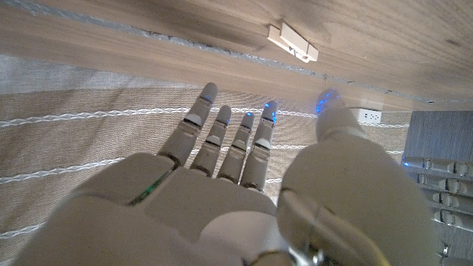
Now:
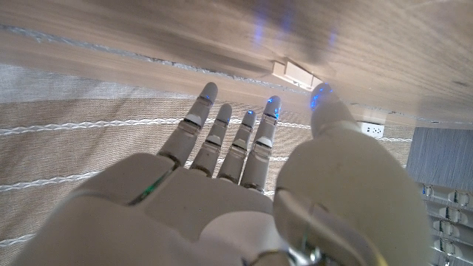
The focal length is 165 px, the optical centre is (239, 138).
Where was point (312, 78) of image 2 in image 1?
[308, 46]
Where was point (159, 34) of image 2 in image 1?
out of view
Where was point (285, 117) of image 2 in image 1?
[283, 106]
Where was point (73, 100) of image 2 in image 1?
[70, 91]
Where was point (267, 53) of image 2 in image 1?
[262, 14]
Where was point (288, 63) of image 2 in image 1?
[283, 26]
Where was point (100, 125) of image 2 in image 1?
[99, 115]
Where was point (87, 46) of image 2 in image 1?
[82, 19]
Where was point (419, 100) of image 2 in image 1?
[414, 71]
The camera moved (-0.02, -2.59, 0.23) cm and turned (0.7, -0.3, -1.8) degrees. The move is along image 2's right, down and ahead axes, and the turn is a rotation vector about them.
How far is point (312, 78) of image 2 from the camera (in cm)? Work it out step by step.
Match in image 1: (308, 46)
Lens distortion: small, but non-square pixels can throw off triangulation
Depth ≈ 15.9 cm
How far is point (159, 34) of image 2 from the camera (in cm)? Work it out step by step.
Match in image 1: out of view, so can't triangulate
Depth ≈ 11.6 cm
